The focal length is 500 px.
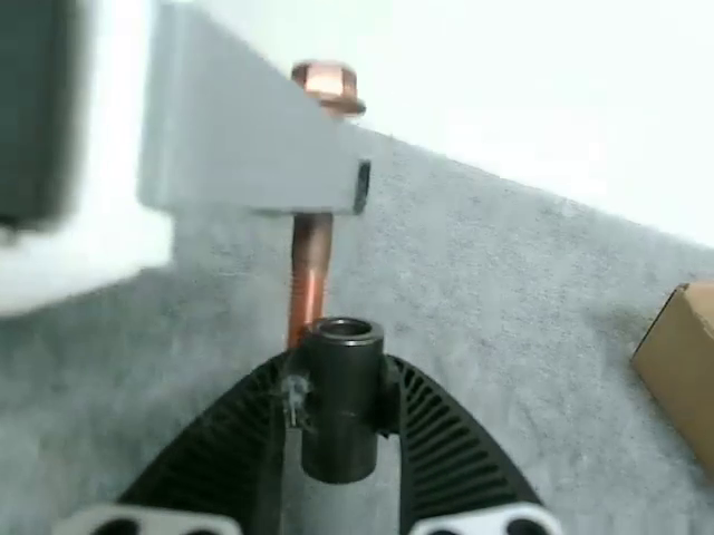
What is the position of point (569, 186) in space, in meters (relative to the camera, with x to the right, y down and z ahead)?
(0.159, -0.065, 0.403)

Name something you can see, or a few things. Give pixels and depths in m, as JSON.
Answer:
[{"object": "black sleeve", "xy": [337, 402], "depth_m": 0.107}]

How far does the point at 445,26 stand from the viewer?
0.388 metres

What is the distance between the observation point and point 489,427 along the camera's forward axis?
8.16 inches

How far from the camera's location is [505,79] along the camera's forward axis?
0.388 meters

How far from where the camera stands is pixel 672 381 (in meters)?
0.229

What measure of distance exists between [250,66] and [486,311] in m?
0.224

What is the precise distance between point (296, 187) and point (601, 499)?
175 millimetres

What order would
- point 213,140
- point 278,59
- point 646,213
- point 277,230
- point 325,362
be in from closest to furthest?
point 213,140 < point 325,362 < point 277,230 < point 646,213 < point 278,59

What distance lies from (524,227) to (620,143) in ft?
0.334

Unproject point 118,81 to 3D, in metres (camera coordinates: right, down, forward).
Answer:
(-0.027, -0.020, 0.054)

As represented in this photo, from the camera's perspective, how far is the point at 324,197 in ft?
0.326

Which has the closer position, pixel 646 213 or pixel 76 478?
pixel 76 478

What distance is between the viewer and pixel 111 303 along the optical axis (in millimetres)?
222

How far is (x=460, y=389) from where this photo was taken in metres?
0.221

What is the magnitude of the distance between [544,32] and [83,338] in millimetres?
350

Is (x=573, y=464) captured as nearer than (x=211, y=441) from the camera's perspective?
No

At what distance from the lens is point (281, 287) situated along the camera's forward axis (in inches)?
10.00
